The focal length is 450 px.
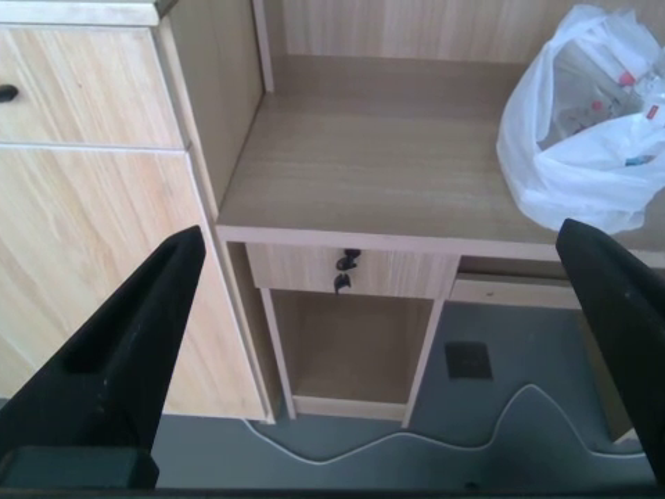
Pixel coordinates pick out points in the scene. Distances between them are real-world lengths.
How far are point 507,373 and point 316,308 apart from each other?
0.475m

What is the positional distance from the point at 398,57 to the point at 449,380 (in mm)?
708

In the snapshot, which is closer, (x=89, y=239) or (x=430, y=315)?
(x=89, y=239)

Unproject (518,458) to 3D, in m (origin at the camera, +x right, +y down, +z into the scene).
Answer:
(0.396, 0.444, 0.955)

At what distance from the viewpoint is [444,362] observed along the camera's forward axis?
42.53 inches

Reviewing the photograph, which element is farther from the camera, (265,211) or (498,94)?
(498,94)

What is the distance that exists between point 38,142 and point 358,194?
0.354m

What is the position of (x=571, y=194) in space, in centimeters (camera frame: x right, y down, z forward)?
(26.4, -6.0, 50.0)

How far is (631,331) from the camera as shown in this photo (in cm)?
9.4

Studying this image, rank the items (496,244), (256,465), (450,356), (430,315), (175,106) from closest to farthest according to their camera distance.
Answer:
(175,106) → (496,244) → (430,315) → (256,465) → (450,356)

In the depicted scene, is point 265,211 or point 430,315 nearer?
point 265,211

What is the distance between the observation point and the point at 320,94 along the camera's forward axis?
2.361ft

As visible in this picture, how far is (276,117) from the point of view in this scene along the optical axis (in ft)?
2.239

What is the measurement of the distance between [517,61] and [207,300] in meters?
0.645

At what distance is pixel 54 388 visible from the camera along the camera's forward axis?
0.076 m

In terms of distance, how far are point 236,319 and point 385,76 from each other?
0.457m

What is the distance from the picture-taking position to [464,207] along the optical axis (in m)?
0.564

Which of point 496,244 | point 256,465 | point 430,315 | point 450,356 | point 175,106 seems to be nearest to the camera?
point 175,106

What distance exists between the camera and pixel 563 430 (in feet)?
3.241

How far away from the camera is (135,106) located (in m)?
0.432

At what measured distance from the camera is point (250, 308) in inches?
27.94

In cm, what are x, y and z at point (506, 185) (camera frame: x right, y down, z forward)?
(22.5, -8.3, 59.0)
